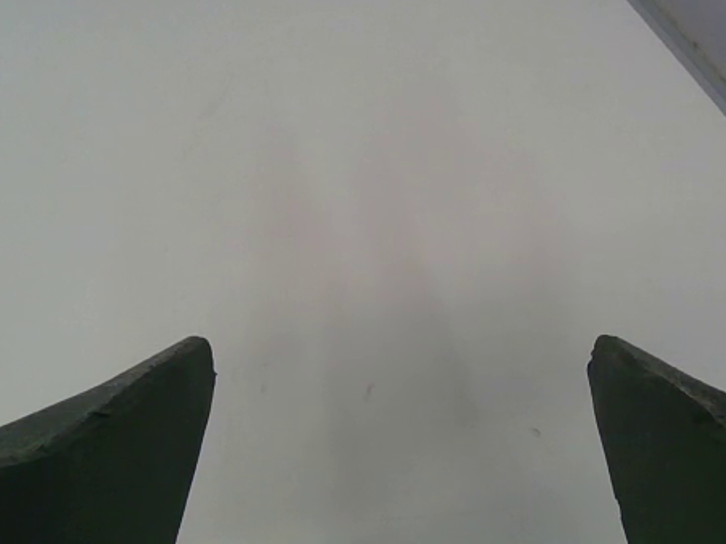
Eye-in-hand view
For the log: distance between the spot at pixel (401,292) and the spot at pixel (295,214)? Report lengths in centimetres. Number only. 7.8
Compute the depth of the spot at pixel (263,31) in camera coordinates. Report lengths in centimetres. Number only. 45.7
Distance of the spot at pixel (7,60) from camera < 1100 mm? Yep.
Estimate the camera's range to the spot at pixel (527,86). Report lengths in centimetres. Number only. 39.0
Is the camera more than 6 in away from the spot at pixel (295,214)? Yep.
